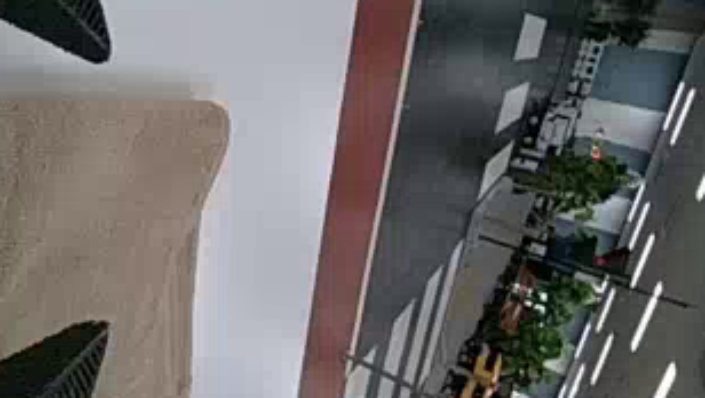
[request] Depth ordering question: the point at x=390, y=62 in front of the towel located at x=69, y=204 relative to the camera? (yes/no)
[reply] No.
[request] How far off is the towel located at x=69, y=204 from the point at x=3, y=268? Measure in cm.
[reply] About 5.1 cm.
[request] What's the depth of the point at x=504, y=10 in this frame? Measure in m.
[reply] About 5.079 m.
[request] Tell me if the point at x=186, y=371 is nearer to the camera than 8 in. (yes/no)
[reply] No.
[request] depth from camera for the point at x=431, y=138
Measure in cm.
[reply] About 413.0 cm.
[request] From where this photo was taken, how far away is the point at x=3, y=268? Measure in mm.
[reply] About 251 mm.
